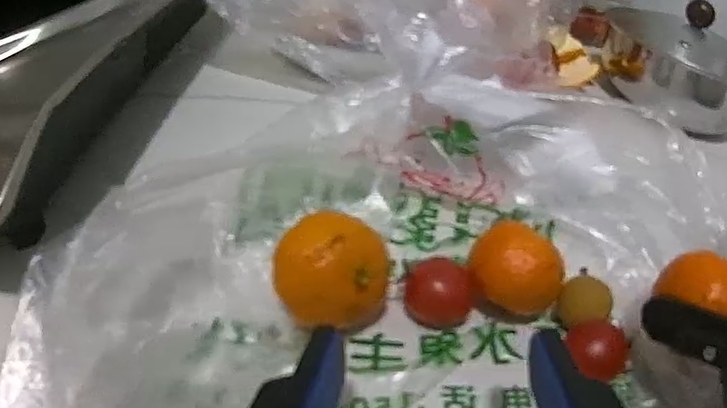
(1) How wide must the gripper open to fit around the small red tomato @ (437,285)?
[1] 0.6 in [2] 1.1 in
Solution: [2] 1.1 in
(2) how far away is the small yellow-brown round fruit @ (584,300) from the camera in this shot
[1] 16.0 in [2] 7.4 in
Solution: [2] 7.4 in
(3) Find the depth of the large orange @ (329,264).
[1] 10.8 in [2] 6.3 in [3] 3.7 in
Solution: [2] 6.3 in
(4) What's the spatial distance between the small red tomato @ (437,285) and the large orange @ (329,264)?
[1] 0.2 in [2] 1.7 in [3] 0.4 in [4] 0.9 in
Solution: [2] 1.7 in
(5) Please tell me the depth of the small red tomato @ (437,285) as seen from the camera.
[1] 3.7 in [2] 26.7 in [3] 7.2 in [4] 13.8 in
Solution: [3] 7.2 in
